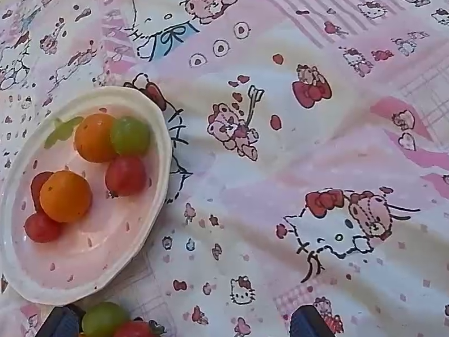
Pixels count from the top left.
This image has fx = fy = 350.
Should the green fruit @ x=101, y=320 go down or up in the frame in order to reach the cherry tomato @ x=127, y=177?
up

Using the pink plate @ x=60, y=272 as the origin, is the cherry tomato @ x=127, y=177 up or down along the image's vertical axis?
up

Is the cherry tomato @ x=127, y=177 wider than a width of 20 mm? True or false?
True.

